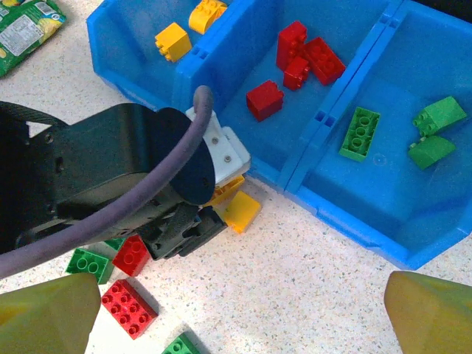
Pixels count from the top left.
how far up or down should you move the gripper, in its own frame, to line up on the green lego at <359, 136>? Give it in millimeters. down: 38
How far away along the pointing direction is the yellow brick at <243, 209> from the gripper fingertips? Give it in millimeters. 223
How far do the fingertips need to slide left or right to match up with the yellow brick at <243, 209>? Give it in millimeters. right: 5
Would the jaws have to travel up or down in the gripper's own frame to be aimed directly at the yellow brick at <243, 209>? down
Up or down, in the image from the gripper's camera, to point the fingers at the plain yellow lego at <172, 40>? up
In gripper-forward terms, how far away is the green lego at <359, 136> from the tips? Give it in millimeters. 279
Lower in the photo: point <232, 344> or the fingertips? Point <232, 344>
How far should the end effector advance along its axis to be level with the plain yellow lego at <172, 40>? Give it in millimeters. 399
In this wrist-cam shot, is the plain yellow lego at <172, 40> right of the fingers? Nope
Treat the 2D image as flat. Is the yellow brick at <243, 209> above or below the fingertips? Above
